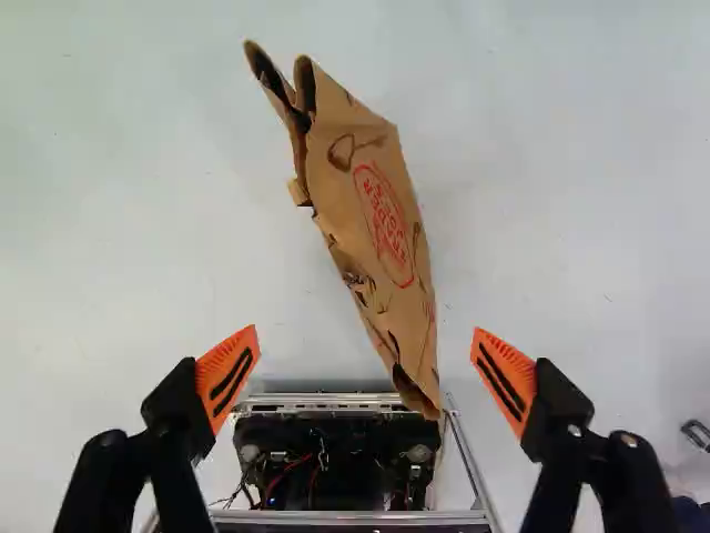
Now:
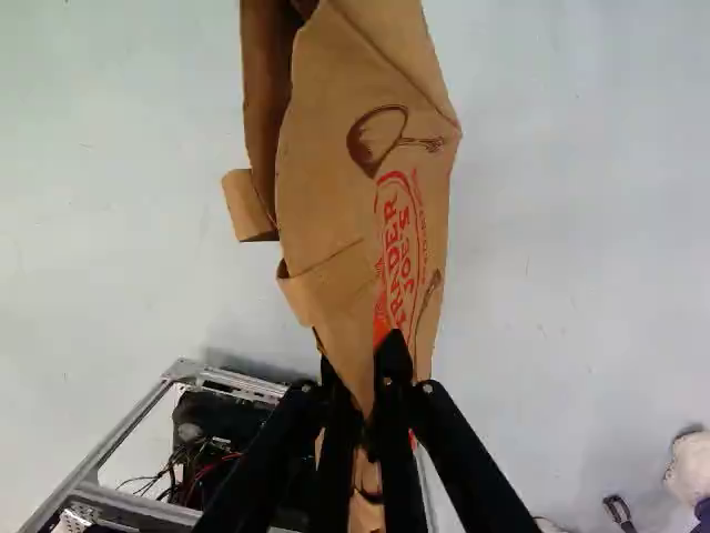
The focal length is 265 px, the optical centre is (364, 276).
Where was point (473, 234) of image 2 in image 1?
[442, 207]
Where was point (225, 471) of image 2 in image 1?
[288, 480]
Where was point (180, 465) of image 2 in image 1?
[251, 484]
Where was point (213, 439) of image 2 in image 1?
[271, 454]
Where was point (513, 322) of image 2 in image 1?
[512, 275]
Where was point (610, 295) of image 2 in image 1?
[601, 220]
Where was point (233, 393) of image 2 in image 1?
[278, 410]
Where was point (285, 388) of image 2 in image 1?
[322, 395]
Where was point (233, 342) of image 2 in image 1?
[268, 367]
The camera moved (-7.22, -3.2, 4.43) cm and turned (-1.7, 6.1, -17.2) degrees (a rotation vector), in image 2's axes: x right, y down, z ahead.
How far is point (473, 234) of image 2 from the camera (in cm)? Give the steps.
Match in image 1: (442, 207)
Lens distortion: small
Corrected for the turn = (442, 207) rotated by (1.7, -6.1, 17.2) degrees = (430, 222)
Parallax in x = 430 - 473 = -43 px
Pixels from centre = 430 - 364 = 66 px
Depth = (focal length * move right - pixels from centre * move ahead) / parallax = (265 * (-7.22) - 66 * 4.43) / (-43) = (-1913.3 - 292.38) / (-43) = -2205.68 / (-43) = 51.3 cm
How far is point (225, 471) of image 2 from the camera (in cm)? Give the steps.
Match in image 1: (288, 480)
Lens distortion: small
Corrected for the turn = (288, 480) rotated by (1.7, -6.1, 17.2) degrees = (200, 441)
Parallax in y = 441 - 471 = -30 px
Pixels from centre = 441 - 276 = 165 px
Depth = (focal length * move down - pixels from centre * move ahead) / parallax = (265 * (-3.2) - 165 * 4.43) / (-30) = (-848 - 730.95) / (-30) = -1578.95 / (-30) = 52.6 cm
